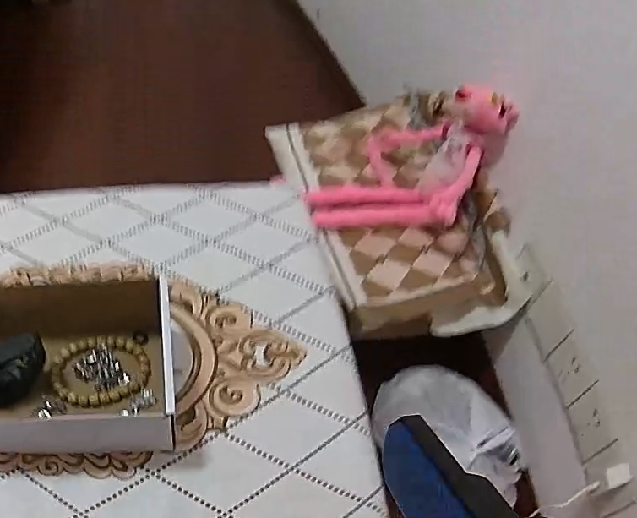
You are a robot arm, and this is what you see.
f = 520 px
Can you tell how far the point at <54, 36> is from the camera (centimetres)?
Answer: 172.8
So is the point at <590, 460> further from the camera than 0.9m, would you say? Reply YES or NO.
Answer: NO.
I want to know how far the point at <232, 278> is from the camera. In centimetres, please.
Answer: 50.1
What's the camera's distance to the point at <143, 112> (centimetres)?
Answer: 143.9
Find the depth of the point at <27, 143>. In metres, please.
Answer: 1.272
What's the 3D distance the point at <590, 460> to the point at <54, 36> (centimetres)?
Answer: 213.0
